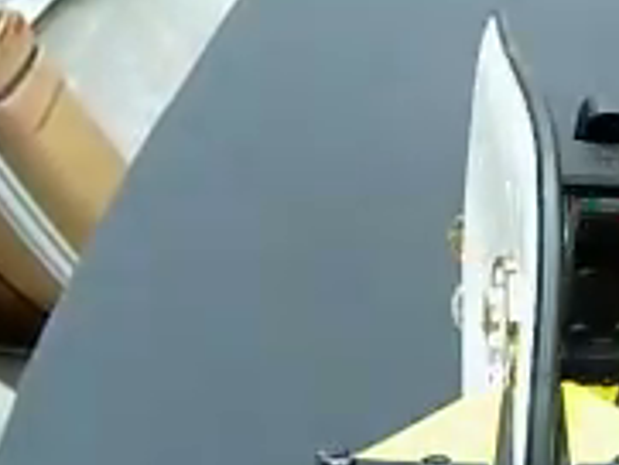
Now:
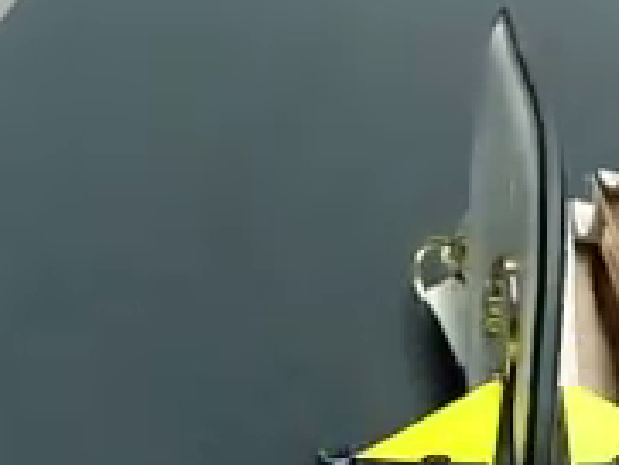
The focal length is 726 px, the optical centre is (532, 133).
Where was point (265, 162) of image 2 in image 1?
[341, 279]
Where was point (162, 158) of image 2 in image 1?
[264, 282]
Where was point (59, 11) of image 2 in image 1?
[177, 155]
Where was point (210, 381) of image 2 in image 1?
[301, 454]
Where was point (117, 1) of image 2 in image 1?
[223, 142]
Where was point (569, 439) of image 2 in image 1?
on the gripper
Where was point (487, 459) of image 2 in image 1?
on the gripper
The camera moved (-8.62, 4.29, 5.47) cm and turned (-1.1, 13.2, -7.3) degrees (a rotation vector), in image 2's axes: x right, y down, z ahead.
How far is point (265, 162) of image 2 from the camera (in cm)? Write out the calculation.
Same point in image 1: (341, 279)
Lens distortion: too large to triangulate
Depth by eye: about 30.8 cm
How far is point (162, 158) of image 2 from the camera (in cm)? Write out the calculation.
Same point in image 1: (264, 282)
Lens distortion: too large to triangulate
Depth by eye: about 30.5 cm
